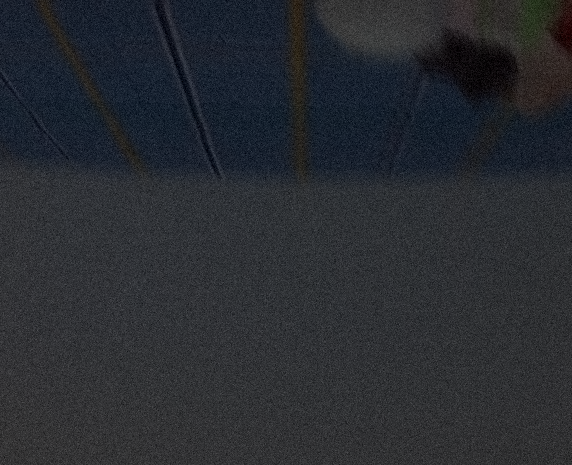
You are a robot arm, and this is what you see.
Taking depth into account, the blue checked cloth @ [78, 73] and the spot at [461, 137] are 0.31 m apart.
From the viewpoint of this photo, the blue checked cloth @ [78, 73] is 0.35 m away.
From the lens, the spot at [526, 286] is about 0.49 m away.
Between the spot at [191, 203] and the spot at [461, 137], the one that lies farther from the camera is the spot at [191, 203].
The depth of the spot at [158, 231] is 0.53 m.
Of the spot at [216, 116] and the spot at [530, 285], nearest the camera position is the spot at [216, 116].
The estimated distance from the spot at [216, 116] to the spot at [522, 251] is 0.33 m.
